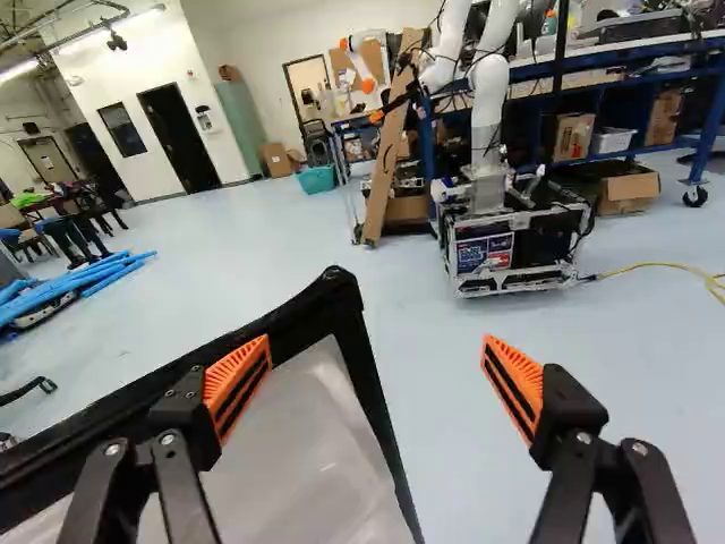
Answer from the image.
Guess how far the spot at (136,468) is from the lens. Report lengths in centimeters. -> 10.1 centimeters from the camera.
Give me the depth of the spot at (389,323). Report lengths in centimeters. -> Roughly 136.3 centimeters from the viewpoint.
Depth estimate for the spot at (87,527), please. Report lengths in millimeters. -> I'd estimate 75 millimeters.
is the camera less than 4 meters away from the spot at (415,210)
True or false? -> True
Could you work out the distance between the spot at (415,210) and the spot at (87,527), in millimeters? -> It comes to 2166 millimeters.
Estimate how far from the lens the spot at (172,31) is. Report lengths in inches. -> I'd say 175.6 inches.
